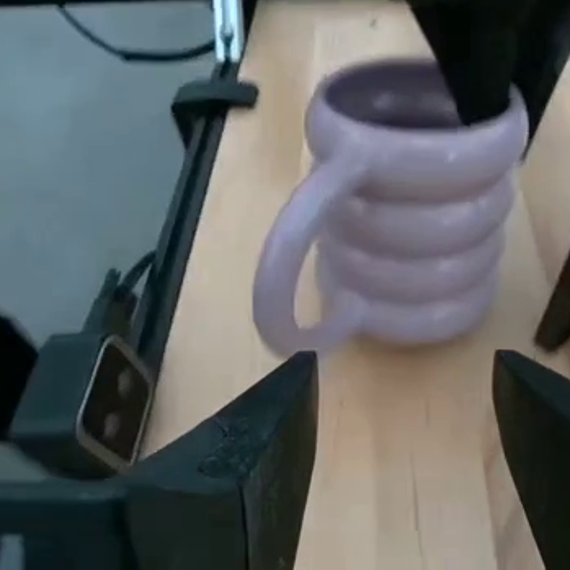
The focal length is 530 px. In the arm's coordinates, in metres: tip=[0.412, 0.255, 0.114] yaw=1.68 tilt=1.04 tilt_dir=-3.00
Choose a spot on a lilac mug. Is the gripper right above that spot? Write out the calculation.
Lilac mug: at (405, 206)
Where the gripper would land: (406, 531)
Gap right in the image ≈ 0.003 m
Gap up in the image ≈ 0.082 m
Image right, in the arm's axes = (cos(yaw), sin(yaw)) = (cos(1.68), sin(1.68)) = (-0.109, 0.994)
Image up, in the arm's axes = (-sin(yaw), cos(yaw)) = (-0.994, -0.109)
Move = gap right * image right + gap up * image up = 0.003 * (-0.109, 0.994) + 0.082 * (-0.994, -0.109) = (-0.082, -0.006) m
New position = tip + move = (0.412, 0.255) + (-0.082, -0.006) = (0.330, 0.249) m
Distance to move = sqrt((-0.082)^2 + (-0.006)^2) = 0.082 m
Lined up (within 0.02 m)? 0.082 >= 0.02, so no
